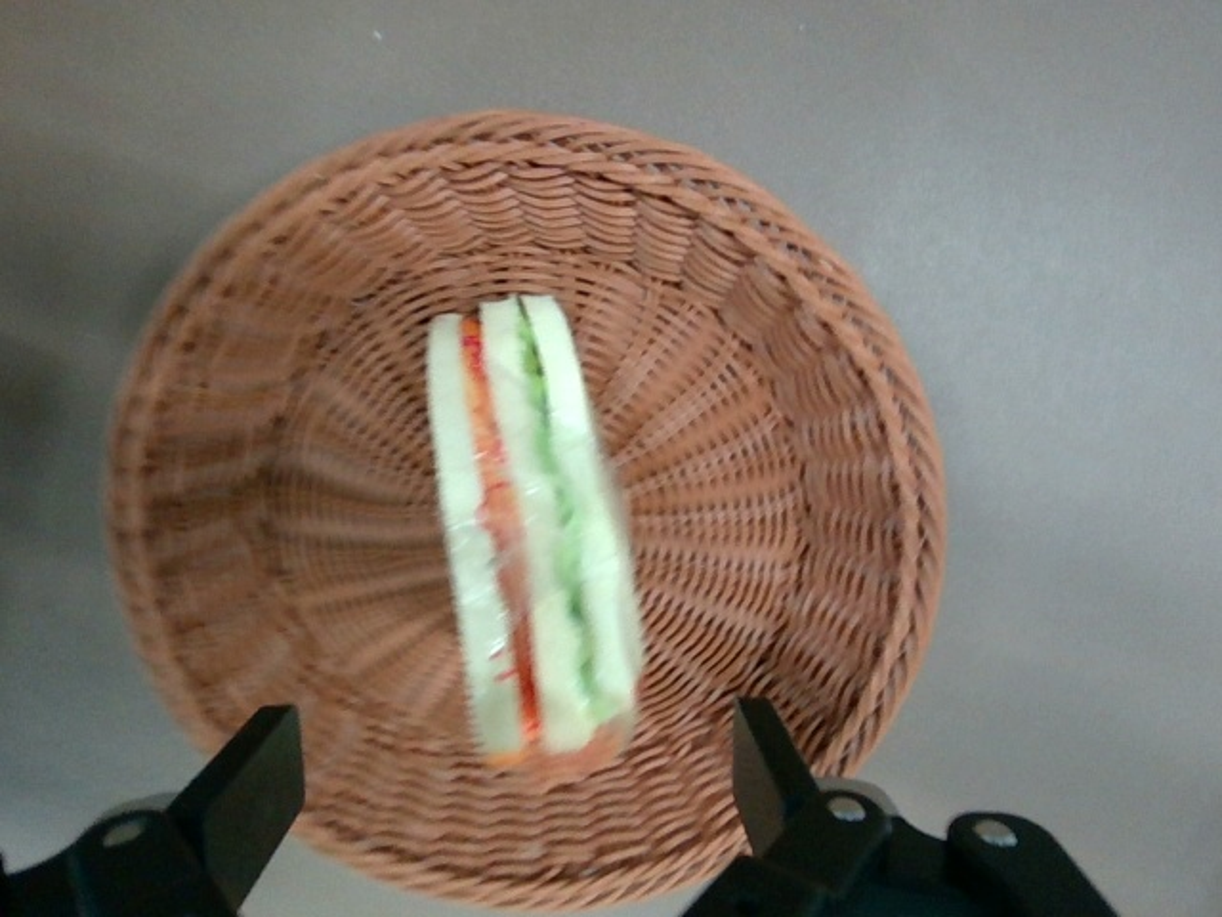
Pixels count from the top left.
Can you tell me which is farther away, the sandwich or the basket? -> Looks like the basket.
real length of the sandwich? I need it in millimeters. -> About 140 millimetres, I think.
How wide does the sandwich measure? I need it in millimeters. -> 51 millimetres or so.
